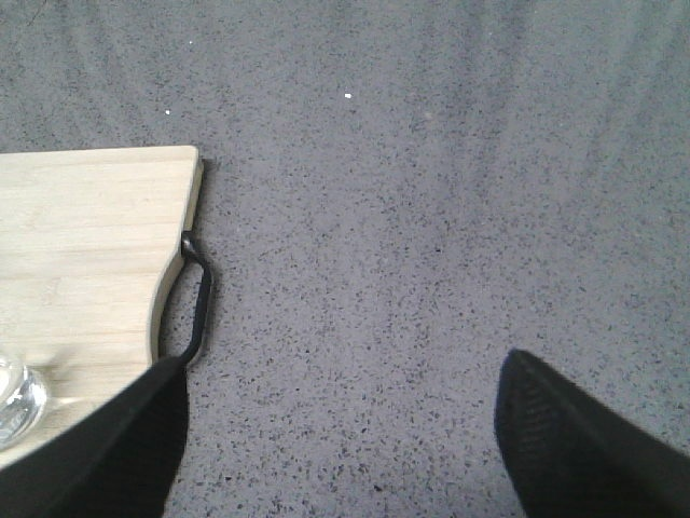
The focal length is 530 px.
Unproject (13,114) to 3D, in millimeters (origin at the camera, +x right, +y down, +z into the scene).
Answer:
(-286, -113, 454)

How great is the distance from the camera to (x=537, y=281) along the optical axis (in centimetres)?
32.9

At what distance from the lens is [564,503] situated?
0.285ft

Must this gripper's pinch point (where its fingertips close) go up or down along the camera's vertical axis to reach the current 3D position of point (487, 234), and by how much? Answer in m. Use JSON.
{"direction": "up", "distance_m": 0.041}

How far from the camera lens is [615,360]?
294mm

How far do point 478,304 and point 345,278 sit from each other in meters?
0.08

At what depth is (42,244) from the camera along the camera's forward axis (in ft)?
1.11

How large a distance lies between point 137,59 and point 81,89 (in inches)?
2.34

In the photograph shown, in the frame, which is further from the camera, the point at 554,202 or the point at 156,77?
the point at 156,77

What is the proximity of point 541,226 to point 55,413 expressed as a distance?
30.7 cm

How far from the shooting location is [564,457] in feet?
0.28

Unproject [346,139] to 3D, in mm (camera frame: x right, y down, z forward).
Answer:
(-2, -86, 421)

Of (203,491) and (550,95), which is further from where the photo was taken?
(550,95)

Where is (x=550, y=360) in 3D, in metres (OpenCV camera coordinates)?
(0.112, 0.063, 0.295)

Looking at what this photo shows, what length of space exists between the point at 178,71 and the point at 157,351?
291mm

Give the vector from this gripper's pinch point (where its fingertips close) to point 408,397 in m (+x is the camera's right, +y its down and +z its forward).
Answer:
(0.031, 0.048, 0.167)

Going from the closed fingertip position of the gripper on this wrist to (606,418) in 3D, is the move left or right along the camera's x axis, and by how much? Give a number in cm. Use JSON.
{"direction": "right", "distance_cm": 4.1}

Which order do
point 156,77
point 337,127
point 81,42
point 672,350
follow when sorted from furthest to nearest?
point 81,42
point 156,77
point 337,127
point 672,350

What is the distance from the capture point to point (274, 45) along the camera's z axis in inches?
20.17

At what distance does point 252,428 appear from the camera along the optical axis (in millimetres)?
276

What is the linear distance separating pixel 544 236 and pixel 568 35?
0.854 feet

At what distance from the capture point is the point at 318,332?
0.31m

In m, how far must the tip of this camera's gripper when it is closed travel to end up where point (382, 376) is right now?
0.18

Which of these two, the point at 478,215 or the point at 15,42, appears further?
the point at 15,42

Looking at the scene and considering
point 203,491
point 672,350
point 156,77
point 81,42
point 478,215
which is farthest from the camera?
point 81,42

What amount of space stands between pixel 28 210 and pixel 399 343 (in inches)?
10.29

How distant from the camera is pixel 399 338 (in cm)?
30.6
